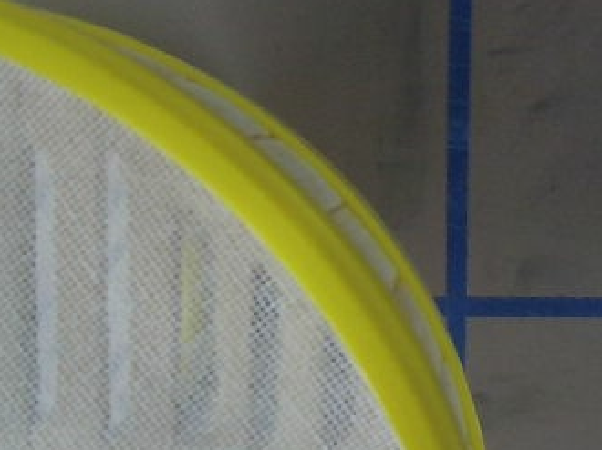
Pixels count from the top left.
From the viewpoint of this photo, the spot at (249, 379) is 15.6 centimetres away.
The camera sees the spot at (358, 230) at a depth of 13.7 centimetres.
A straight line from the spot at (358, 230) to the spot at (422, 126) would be 24.1 centimetres long.
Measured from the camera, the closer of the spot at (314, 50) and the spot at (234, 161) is the spot at (234, 161).
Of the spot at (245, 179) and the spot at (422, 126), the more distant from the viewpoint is the spot at (422, 126).
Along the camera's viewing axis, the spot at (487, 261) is 37.2 centimetres out.
